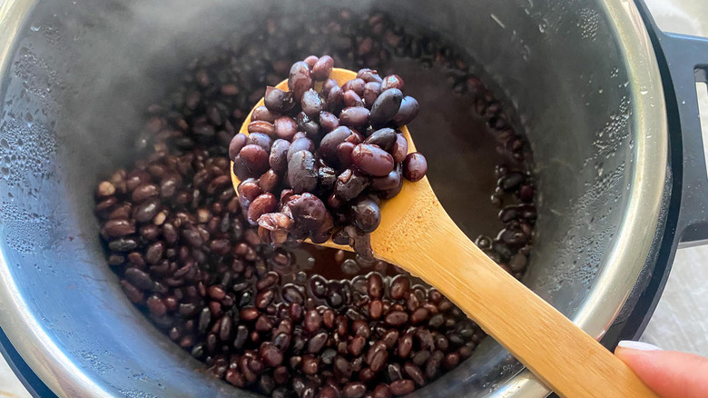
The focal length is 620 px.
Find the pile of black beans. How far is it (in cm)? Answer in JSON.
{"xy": [325, 155], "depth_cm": 19.3}
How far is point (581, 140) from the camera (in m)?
0.220
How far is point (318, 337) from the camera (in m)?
0.233
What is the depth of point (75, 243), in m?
0.220
